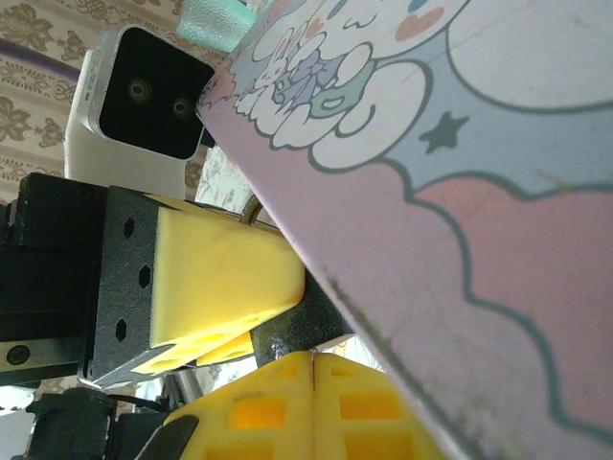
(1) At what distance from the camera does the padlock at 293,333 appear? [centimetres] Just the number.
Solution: 9.5
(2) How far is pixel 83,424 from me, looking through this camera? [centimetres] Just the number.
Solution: 35.4
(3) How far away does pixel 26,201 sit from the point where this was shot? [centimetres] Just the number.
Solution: 11.5
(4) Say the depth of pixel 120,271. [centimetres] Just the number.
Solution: 10.6
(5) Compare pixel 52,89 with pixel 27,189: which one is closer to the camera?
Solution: pixel 27,189
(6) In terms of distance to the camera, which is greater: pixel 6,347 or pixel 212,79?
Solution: pixel 212,79
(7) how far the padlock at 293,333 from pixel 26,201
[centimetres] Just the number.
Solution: 9.3
